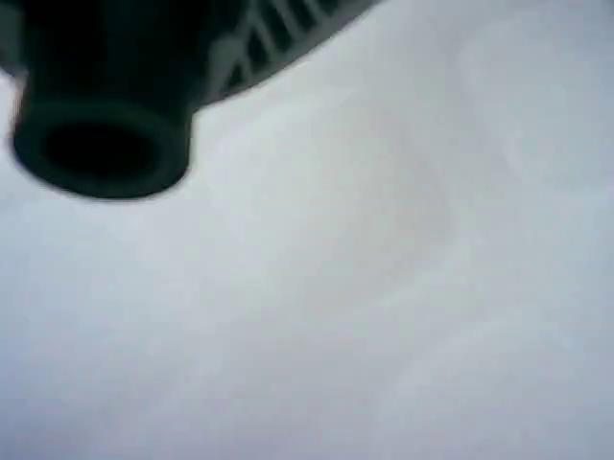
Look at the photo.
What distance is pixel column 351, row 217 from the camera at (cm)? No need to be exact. It's roughly 23 centimeters from the lens.
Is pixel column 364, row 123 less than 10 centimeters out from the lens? No
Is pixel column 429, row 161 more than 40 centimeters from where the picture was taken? No
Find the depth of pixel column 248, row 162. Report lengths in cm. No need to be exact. Around 22 centimeters.
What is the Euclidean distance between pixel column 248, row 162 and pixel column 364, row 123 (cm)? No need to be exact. 6 centimeters or so.
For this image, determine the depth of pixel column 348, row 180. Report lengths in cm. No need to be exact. 23 centimeters from the camera.
